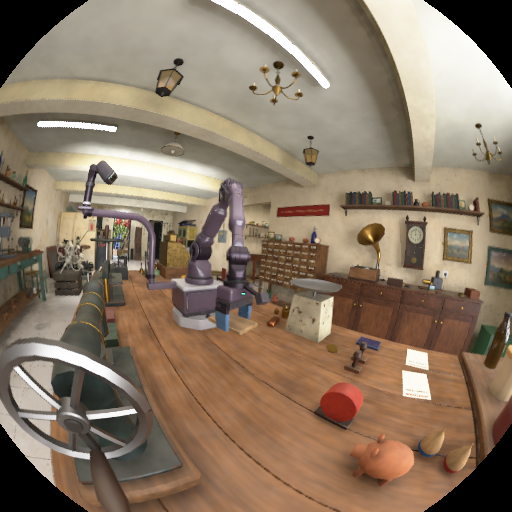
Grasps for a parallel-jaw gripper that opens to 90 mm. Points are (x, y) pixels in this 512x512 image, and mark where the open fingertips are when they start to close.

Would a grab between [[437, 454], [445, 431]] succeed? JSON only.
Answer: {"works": false, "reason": "slips"}

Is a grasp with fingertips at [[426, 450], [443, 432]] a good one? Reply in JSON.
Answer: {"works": true}

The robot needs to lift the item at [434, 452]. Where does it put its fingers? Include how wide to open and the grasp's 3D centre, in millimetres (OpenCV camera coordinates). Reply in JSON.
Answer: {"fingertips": [[428, 432], [442, 446]], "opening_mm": 54, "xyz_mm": [341, 348, 87]}

